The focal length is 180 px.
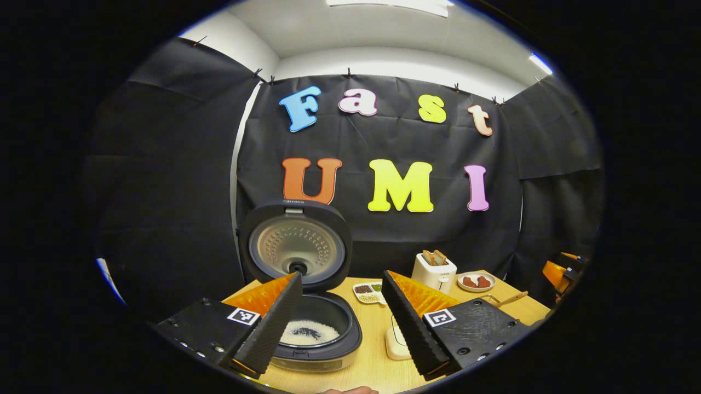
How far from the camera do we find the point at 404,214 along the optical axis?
0.81 meters

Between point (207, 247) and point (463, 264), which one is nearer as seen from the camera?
point (207, 247)

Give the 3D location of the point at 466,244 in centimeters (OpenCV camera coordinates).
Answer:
(61.9, 27.1, 75.2)

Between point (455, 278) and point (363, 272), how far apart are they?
45.4cm

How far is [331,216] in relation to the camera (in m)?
0.29

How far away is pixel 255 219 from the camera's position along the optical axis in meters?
0.26

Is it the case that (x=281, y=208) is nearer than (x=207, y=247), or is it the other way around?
(x=281, y=208)

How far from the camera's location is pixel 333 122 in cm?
83.6

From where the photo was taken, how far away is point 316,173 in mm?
825

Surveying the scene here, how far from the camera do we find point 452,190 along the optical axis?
0.78 metres

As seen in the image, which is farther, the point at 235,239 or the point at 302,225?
the point at 235,239

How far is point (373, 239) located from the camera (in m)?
0.80

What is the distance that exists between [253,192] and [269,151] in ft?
0.85

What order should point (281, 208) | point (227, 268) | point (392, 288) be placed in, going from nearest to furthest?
point (392, 288) → point (281, 208) → point (227, 268)

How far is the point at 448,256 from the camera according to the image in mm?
768

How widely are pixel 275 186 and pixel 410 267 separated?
2.715 feet

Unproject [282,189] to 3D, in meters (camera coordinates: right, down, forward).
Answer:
(-0.333, -0.058, 0.821)

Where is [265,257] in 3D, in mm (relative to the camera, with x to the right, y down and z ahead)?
(-165, 130, 299)

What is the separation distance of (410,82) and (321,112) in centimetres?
59.4

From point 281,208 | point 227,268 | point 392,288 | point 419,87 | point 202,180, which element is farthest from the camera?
point 419,87

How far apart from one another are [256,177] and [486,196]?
1.22 m

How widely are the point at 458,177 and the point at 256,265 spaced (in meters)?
0.94

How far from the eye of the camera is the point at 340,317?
10.38 inches
